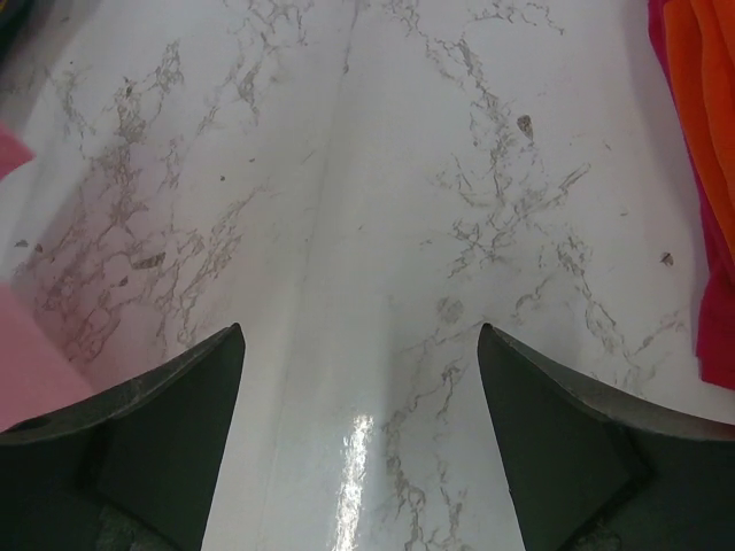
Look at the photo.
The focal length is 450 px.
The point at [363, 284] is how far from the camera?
23.5cm.
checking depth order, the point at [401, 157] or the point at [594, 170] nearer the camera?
The point at [594, 170].
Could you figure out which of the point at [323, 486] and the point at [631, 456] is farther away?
The point at [323, 486].
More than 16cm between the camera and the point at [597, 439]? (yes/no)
No.
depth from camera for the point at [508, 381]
12.3cm.
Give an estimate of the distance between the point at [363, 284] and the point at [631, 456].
17.6cm.
